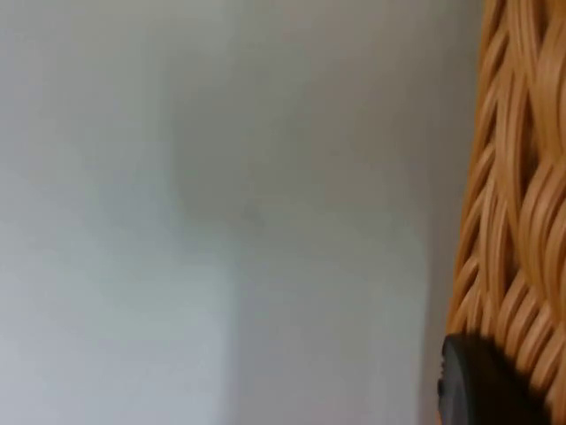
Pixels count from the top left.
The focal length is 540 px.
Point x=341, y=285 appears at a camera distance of 15.7 centimetres.
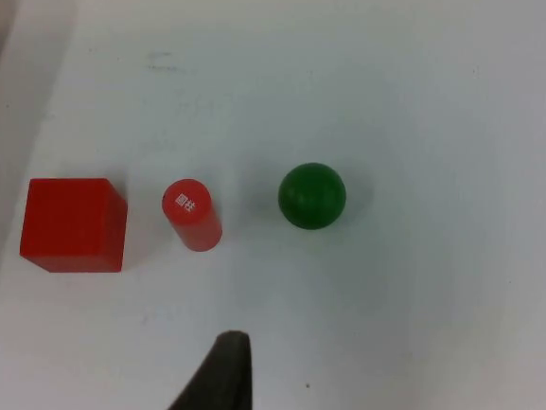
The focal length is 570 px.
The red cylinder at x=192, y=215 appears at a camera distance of 33.7 centimetres.
